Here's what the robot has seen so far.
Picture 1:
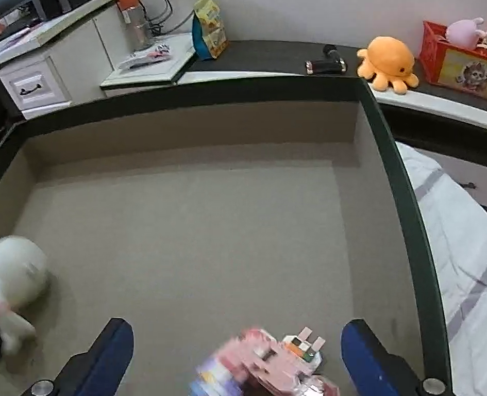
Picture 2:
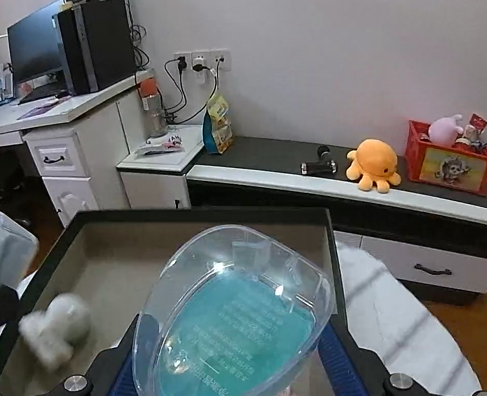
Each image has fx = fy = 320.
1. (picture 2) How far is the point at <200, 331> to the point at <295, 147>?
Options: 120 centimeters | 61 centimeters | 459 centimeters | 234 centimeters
120 centimeters
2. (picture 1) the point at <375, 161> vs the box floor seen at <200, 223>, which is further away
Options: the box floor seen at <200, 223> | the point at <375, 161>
the box floor seen at <200, 223>
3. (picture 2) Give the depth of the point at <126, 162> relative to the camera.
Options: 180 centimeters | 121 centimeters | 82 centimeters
121 centimeters
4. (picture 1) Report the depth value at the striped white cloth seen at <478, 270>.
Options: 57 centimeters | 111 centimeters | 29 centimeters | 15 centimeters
15 centimeters
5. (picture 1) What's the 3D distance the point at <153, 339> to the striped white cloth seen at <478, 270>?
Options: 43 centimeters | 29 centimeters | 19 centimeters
19 centimeters
